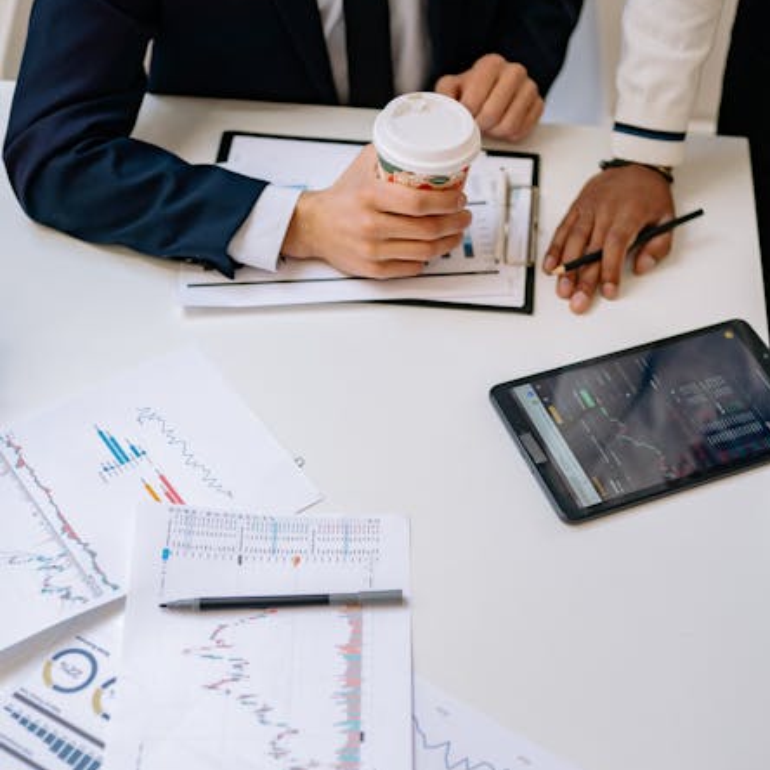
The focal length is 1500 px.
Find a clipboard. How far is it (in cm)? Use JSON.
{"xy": [432, 287], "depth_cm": 126.9}
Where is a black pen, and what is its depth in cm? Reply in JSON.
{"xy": [281, 600], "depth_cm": 108.2}
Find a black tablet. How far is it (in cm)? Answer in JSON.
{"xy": [658, 417], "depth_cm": 119.7}
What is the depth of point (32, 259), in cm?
127.8
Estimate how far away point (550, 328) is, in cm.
125.7
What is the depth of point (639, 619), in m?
1.094
